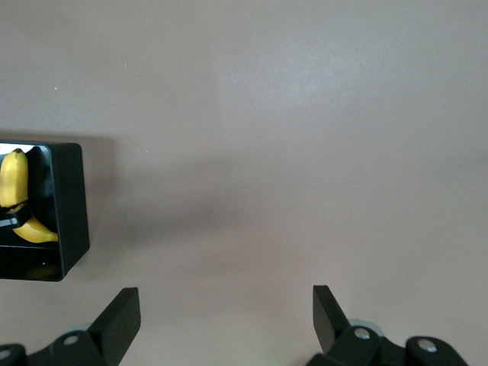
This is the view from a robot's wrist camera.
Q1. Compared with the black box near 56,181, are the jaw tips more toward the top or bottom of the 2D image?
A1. Bottom

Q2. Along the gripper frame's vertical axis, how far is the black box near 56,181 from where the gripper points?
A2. Up: 2.8 cm

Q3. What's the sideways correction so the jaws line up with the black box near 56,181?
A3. Left: 29.4 cm

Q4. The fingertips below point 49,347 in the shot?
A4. No

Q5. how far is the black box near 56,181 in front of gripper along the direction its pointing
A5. Roughly 32.1 cm

